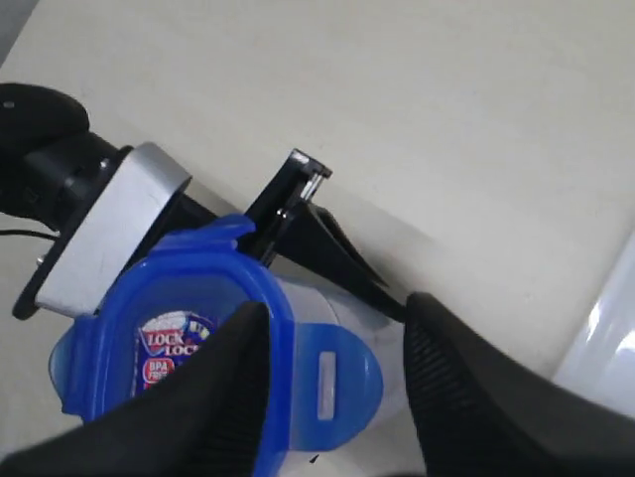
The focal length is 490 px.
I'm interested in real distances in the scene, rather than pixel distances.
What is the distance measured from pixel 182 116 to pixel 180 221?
28.1 centimetres

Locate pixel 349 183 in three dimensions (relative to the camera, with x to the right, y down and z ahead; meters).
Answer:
(0.024, -0.026, 0.355)

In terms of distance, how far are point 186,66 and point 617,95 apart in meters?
0.366

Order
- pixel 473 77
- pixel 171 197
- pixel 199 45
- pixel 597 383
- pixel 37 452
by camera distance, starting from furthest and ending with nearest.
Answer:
1. pixel 199 45
2. pixel 473 77
3. pixel 597 383
4. pixel 171 197
5. pixel 37 452

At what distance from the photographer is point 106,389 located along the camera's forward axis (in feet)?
0.531

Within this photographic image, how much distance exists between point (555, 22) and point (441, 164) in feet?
0.374

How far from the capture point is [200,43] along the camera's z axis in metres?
0.477

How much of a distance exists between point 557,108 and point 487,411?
280 mm

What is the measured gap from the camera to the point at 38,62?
2.002 feet

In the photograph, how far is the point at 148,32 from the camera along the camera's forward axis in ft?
1.714

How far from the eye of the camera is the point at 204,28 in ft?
1.578

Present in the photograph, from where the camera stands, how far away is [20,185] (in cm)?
24.6

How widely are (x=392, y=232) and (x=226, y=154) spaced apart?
0.562ft

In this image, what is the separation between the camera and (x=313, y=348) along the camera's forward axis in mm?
139

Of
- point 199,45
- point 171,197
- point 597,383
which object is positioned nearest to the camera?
point 171,197

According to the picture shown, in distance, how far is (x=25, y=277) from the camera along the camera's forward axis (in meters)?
0.507

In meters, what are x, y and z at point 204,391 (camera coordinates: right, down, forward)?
(-0.017, 0.026, 0.075)

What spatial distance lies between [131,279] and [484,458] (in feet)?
0.437

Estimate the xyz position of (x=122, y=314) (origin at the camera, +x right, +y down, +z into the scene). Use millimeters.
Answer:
(-66, 32, 167)

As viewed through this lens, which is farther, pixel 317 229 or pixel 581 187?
pixel 581 187

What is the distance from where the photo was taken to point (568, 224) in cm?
27.8

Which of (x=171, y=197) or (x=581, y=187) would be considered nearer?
(x=171, y=197)
